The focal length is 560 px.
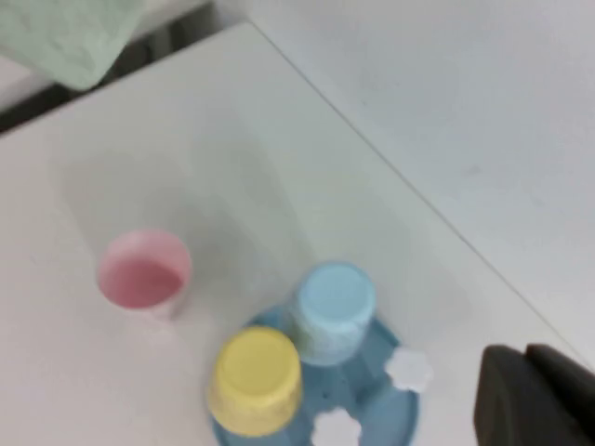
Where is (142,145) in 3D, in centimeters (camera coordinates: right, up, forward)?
(-17.2, 10.1, 63.5)

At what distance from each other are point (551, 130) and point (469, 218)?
0.16 meters

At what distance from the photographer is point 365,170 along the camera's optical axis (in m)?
0.64

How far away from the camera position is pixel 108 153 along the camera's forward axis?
62.7cm

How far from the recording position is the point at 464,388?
1.752 ft

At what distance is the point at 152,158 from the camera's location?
62.8cm

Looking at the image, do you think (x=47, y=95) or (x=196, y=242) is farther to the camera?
(x=47, y=95)

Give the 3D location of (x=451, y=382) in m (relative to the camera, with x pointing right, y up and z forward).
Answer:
(0.147, -0.139, 0.536)

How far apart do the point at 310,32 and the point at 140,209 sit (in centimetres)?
27.8

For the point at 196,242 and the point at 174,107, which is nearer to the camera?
the point at 196,242

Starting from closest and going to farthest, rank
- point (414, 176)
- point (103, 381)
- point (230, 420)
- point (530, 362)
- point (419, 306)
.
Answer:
1. point (530, 362)
2. point (230, 420)
3. point (103, 381)
4. point (419, 306)
5. point (414, 176)

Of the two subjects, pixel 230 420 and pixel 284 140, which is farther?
pixel 284 140

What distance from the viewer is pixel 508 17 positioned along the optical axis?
433 mm

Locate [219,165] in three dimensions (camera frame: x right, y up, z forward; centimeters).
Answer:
(-8.5, 7.8, 63.0)

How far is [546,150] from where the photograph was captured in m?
0.48

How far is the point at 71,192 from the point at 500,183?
438 mm

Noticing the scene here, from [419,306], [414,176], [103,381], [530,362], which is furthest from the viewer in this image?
[414,176]

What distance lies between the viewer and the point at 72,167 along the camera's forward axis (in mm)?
615

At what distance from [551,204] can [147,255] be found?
36.3cm

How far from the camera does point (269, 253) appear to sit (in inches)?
22.97

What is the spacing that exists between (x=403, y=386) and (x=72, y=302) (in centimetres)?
33.0

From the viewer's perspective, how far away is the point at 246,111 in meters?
0.67

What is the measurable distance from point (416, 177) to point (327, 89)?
15.6 cm
